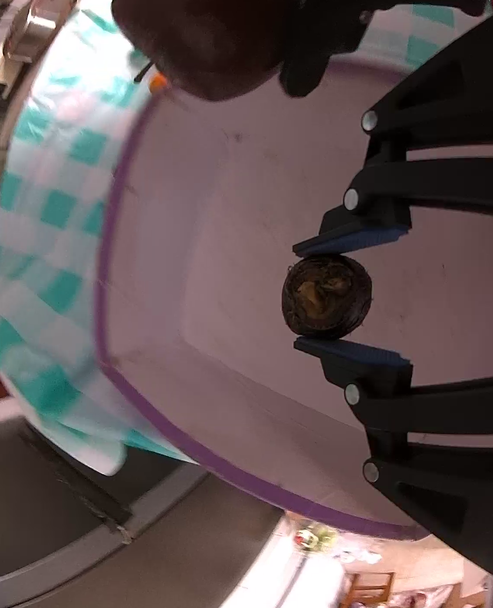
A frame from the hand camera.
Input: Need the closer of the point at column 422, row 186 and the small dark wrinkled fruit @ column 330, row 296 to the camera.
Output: the point at column 422, row 186
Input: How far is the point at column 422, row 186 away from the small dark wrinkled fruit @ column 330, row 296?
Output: about 5.8 centimeters
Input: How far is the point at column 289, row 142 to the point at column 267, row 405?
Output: about 25.0 centimeters
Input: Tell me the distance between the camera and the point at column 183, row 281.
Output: about 27.3 centimeters
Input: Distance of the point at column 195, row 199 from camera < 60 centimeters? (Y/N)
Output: Y
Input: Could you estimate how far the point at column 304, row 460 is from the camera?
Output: about 18.2 centimeters
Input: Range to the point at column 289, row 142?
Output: about 21.9 centimeters
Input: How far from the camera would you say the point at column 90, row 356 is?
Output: about 23.2 centimeters
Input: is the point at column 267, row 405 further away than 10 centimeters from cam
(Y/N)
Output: Y
